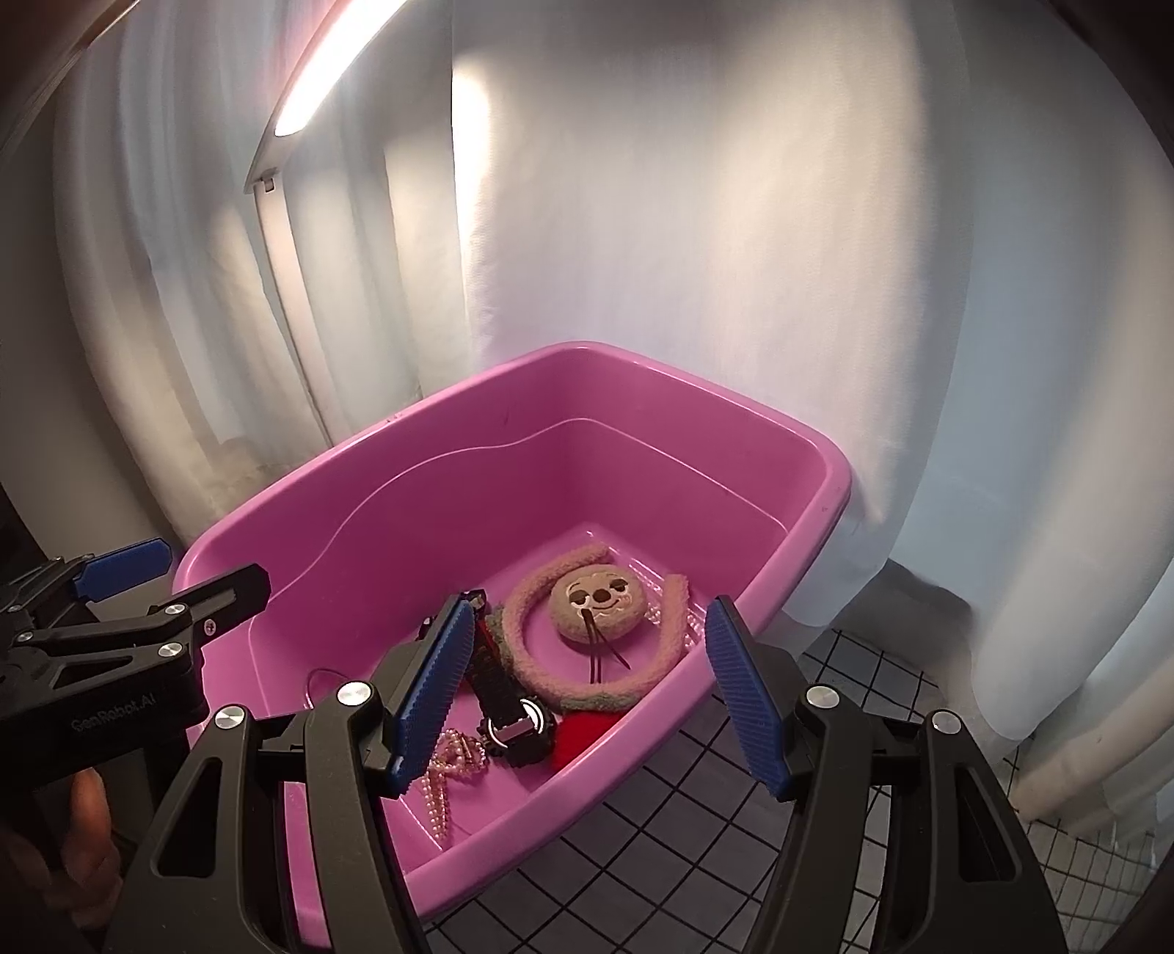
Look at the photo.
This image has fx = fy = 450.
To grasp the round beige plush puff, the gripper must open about 7.6 centimeters.
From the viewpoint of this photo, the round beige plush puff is 34.8 centimeters away.
